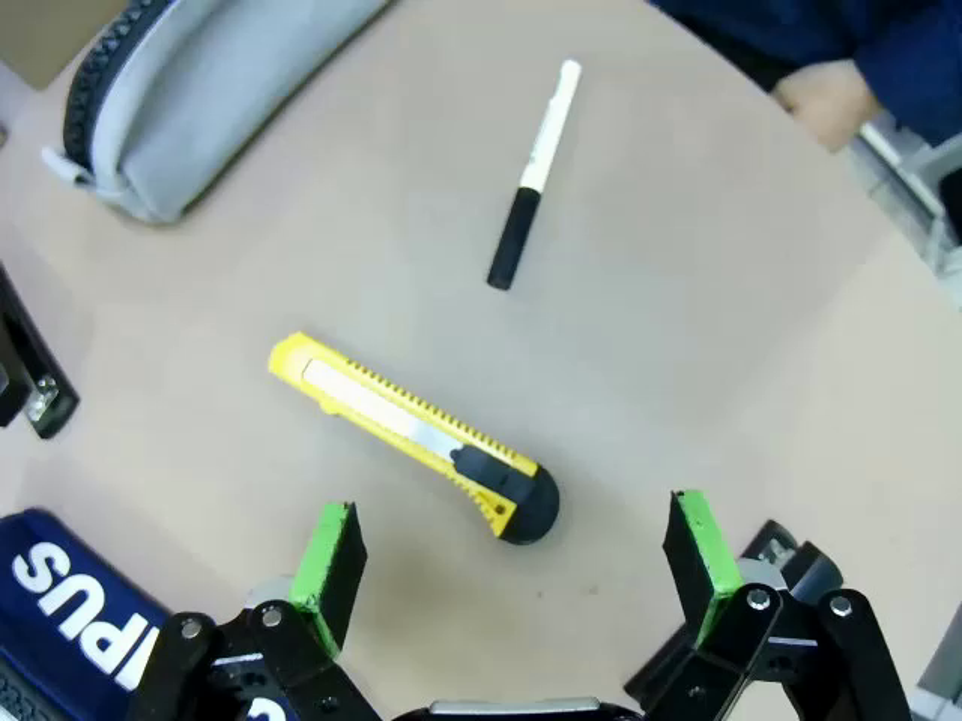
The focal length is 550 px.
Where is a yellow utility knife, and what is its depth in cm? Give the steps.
Position in the image: (513, 491)
Endpoints: (292, 336), (551, 525)
Size in pixels = √((551 - 292)² + (525 - 336)²) = 321 px
Physical size ≈ 14.5 cm
Distance from the camera = focal length · physical size / size in pixels = 550 · 14.5 / 321 = 24.8 cm
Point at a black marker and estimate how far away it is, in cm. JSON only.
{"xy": [552, 126], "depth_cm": 26.2}
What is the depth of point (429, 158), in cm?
25.8
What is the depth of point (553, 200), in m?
0.263
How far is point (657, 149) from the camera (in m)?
0.274
